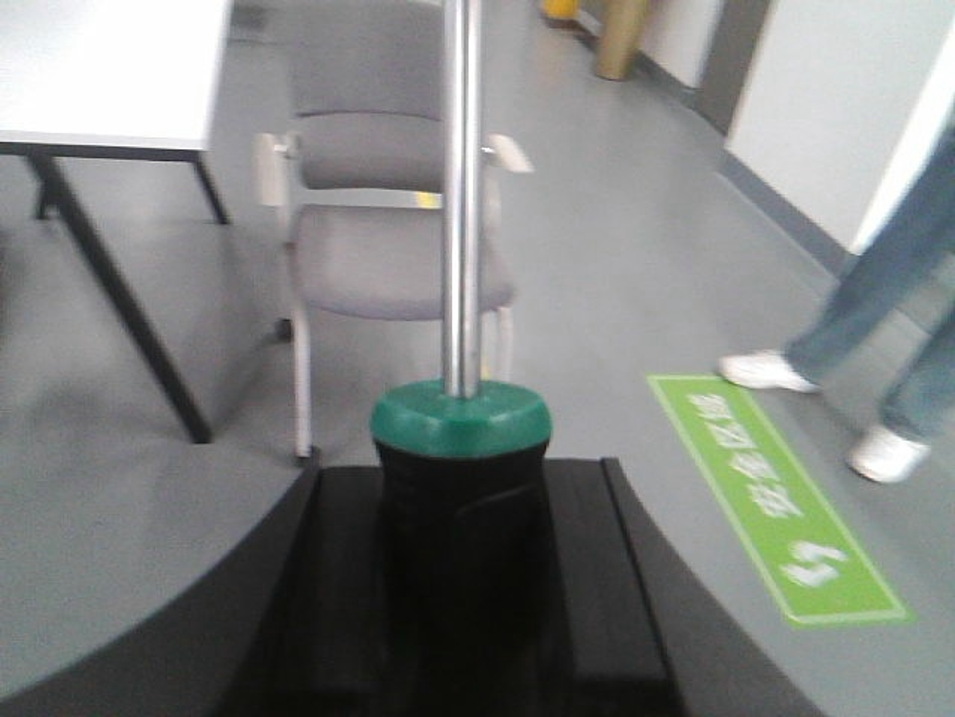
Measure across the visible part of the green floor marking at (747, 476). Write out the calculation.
Actual size ≈ 76.3 cm
Edge pixels: (673, 375), (854, 623)
Size in the image = sqrt((854 - 673)^2 + (623 - 375)^2) = 307 px
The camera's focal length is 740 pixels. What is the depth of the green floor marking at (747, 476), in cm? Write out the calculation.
Distance = focal length * actual size / size in the image = 740 * 76.3 / 307 = 183.9 cm
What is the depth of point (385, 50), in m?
1.589
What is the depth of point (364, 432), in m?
1.711
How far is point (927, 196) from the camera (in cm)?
156.3
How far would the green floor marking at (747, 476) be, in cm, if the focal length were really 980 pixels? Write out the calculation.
Distance = focal length * actual size / size in the image = 980 * 76.3 / 307 = 243.6 cm
